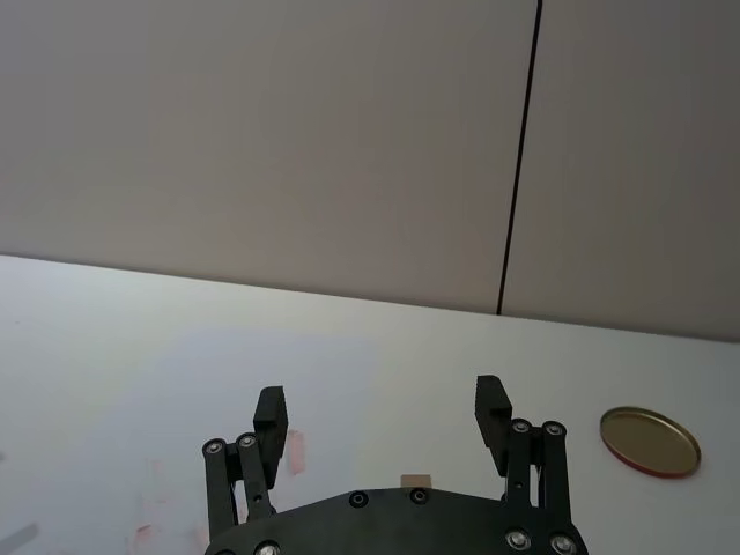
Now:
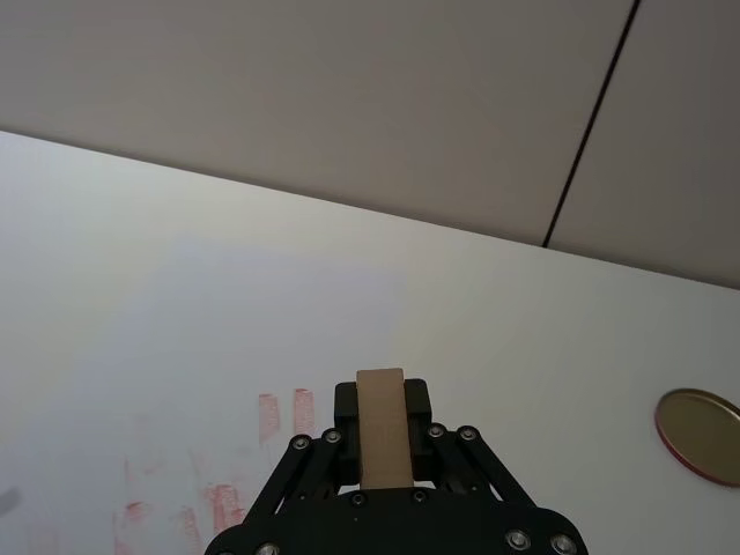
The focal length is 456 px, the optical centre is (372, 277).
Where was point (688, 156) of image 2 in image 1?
[587, 229]
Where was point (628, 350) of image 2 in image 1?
[573, 386]
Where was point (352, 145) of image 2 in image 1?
[329, 244]
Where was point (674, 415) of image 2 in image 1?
[615, 428]
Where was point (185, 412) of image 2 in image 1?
[191, 453]
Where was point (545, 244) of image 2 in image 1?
[498, 312]
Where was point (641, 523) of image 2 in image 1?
[598, 517]
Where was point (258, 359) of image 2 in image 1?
[255, 409]
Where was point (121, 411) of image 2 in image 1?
[134, 455]
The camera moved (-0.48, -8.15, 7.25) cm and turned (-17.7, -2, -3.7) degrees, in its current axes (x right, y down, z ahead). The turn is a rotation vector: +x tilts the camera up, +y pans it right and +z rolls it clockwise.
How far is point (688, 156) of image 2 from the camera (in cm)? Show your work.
Match in image 1: (587, 229)
Lens distortion: small
Corrected for the turn = (587, 229) rotated by (17.7, 2, 3.7) degrees = (633, 91)
Shift in y = 91 - 156 = -65 px
Pixels from centre = 91 - 277 = -186 px
Depth = (focal length * move down - pixels from centre * move ahead) / shift = (456 * (-8.15) - (-186) * 7.25) / (-65) = (-3716.4 - (-1348.5)) / (-65) = -2367.9 / (-65) = 36.4 cm
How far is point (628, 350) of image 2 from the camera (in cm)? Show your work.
Match in image 1: (573, 386)
Lens distortion: small
Corrected for the turn = (573, 386) rotated by (17.7, 2, 3.7) degrees = (583, 257)
Shift in y = 257 - 350 = -93 px
Pixels from centre = 257 - 277 = -20 px
Depth = (focal length * move down - pixels from centre * move ahead) / shift = (456 * (-8.15) - (-20) * 7.25) / (-93) = (-3716.4 - (-145)) / (-93) = -3571.4 / (-93) = 38.4 cm
